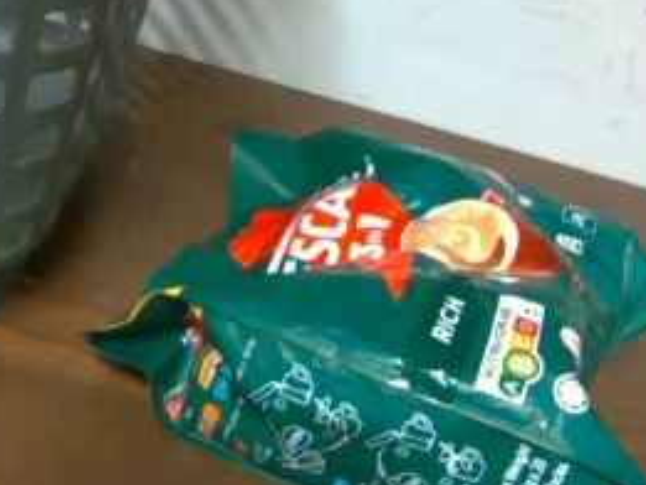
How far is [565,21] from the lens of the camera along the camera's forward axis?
603 millimetres

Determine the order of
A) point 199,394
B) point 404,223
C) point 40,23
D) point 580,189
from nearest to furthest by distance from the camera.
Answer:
point 40,23 → point 199,394 → point 404,223 → point 580,189

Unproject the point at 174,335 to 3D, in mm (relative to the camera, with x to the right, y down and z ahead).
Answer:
(-58, 36, 305)

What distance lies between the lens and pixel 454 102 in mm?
637

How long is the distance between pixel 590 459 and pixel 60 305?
22.2 cm

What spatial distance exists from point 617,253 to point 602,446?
0.15 m

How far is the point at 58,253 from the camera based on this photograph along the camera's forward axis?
377 millimetres

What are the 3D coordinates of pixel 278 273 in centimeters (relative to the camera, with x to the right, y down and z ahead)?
(-1.9, 1.2, 32.4)

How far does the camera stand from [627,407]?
43.1 cm

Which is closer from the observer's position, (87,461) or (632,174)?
(87,461)

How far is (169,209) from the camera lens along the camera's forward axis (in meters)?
0.44

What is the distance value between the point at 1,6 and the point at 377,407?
0.17 metres

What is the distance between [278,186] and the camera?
1.420ft

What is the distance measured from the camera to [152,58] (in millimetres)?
591

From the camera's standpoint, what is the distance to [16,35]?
0.745 ft

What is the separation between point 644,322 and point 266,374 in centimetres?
21.3

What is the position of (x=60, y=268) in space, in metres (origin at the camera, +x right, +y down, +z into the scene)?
(-0.125, 0.012, 0.370)

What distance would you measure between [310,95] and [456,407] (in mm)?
397

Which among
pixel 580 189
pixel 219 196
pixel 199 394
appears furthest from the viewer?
pixel 580 189

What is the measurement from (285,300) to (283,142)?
16.6 cm

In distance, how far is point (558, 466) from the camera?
270 millimetres

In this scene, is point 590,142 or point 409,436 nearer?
point 409,436

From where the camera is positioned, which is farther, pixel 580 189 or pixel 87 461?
pixel 580 189
